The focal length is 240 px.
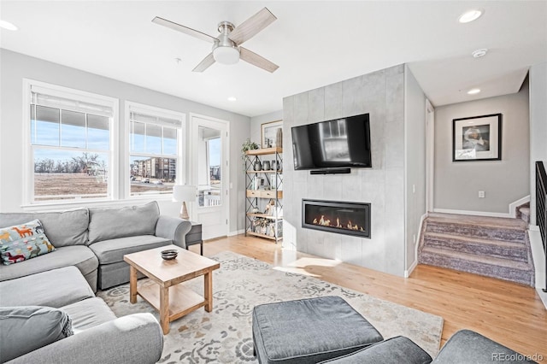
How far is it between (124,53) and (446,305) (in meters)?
4.30

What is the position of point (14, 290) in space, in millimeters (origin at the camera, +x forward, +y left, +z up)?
(1714, 1813, -764)

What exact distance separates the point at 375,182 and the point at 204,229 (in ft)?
10.5

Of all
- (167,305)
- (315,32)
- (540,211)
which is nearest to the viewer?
(167,305)

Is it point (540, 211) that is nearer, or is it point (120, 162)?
point (540, 211)

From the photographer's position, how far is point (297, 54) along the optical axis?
2758mm

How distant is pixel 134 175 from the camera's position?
3.81 m

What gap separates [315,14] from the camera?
6.84 ft

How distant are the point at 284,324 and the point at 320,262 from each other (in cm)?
230

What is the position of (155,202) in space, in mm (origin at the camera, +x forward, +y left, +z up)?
(3652, 1768, -300)

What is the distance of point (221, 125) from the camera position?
5.02m

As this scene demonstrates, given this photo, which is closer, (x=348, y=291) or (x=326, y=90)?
(x=348, y=291)

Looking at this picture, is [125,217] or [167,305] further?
[125,217]

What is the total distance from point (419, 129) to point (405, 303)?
8.11 feet

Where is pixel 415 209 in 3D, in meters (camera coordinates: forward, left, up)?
(3.54, -2.06, -0.40)

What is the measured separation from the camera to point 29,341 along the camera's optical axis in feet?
2.84

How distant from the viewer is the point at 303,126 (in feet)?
12.2

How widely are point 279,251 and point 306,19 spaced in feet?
10.6

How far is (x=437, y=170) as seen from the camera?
4859 millimetres

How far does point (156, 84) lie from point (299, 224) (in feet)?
10.2

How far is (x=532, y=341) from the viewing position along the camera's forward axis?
1.86 meters

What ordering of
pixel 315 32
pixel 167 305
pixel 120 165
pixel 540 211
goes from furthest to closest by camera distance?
pixel 120 165
pixel 540 211
pixel 315 32
pixel 167 305

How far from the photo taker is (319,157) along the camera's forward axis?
363 centimetres
